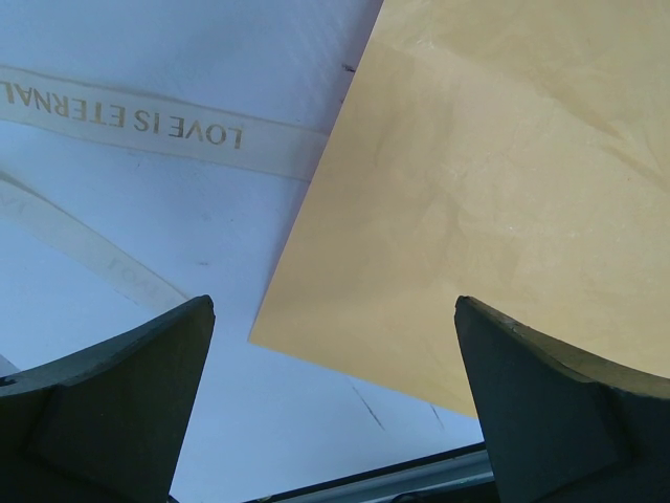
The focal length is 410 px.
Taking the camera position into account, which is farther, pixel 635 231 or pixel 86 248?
pixel 86 248

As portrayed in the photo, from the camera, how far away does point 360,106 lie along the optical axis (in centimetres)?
18.1

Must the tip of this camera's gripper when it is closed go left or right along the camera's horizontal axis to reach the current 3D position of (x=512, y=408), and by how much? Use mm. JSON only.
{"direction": "right", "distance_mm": 45}

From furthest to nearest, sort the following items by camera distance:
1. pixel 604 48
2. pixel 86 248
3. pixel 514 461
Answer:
pixel 86 248, pixel 604 48, pixel 514 461

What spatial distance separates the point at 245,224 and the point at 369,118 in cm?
8.3

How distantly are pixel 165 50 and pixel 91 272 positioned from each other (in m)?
0.136

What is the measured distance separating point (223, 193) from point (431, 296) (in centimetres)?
12.6

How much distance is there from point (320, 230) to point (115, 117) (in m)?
0.110

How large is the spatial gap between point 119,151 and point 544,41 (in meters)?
0.196

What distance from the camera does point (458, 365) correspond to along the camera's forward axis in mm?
258

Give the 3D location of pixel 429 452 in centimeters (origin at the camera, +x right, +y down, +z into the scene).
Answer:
(7.0, 14.6, 30.8)

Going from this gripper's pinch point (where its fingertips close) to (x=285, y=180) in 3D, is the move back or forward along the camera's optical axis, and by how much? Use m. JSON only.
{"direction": "forward", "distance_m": 0.052}

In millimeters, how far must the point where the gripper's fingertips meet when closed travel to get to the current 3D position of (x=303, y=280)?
84

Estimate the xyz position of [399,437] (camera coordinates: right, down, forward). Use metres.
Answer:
(0.045, 0.131, 0.300)

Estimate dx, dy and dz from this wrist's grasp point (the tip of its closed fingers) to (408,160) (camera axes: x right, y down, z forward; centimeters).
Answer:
(3.5, -6.3, 4.3)

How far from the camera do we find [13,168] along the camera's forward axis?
206 millimetres

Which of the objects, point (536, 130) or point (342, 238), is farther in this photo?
point (342, 238)

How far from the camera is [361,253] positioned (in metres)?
0.220

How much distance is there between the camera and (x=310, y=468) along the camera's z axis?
32.6cm

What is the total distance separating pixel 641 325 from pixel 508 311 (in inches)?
3.03

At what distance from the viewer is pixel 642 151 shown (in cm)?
18.3

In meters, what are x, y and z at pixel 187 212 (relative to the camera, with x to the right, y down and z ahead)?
(-0.078, -0.024, 0.214)

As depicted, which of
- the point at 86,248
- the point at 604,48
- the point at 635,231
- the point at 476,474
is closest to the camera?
the point at 604,48

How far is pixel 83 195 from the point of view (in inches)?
8.36

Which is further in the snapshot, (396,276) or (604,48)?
(396,276)

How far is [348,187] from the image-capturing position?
20.1 cm

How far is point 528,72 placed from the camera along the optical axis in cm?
17.0
